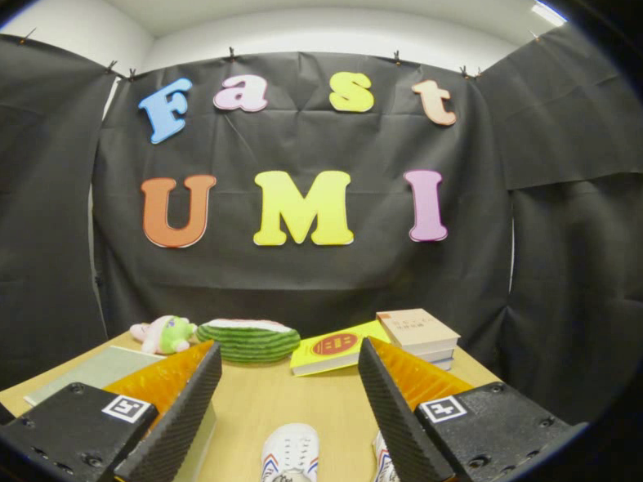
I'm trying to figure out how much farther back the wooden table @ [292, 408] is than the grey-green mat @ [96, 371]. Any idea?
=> It's 19 centimeters farther away.
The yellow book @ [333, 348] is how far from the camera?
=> Roughly 66 centimeters.
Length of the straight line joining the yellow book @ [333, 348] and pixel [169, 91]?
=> I get 132 centimeters.
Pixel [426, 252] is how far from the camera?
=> It's roughly 94 centimeters from the lens.
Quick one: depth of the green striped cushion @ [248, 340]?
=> That's 63 centimeters.
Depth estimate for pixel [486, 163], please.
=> Close to 94 centimeters.
